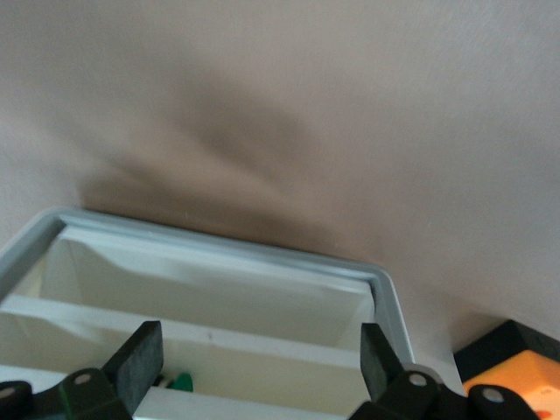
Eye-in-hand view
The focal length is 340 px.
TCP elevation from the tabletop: 11.9 centimetres.
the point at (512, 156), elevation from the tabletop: 0.0 centimetres.
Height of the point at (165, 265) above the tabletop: 2.3 centimetres.
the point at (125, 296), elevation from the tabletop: 3.1 centimetres.
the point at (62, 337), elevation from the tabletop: 9.4 centimetres.
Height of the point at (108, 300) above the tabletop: 3.4 centimetres.
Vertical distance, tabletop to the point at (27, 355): 10.3 centimetres.
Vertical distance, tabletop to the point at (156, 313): 2.9 centimetres.
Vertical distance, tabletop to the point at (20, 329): 10.0 centimetres.
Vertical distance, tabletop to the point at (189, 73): 0.0 centimetres.
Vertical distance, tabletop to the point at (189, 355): 9.2 centimetres.
